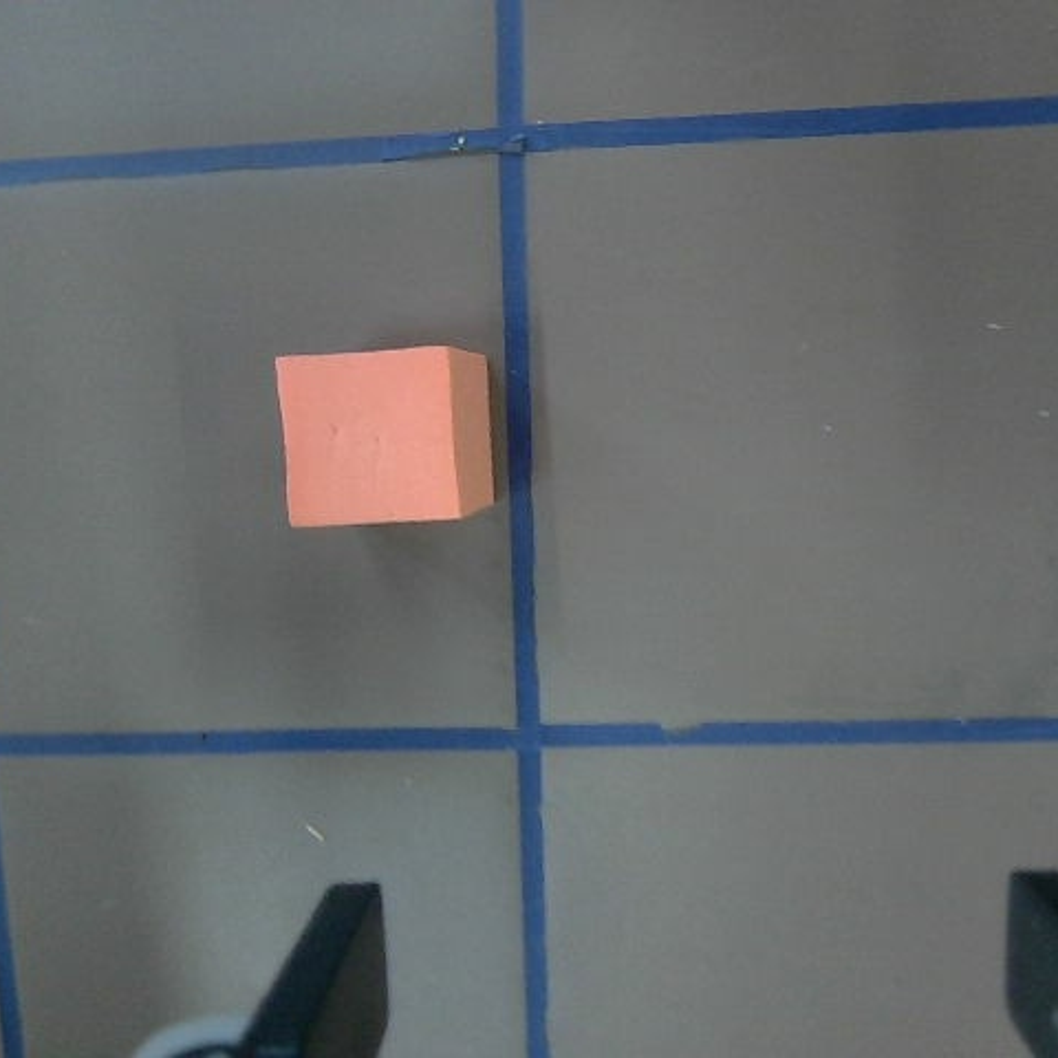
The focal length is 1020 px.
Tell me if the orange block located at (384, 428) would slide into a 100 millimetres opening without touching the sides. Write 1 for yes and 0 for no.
1
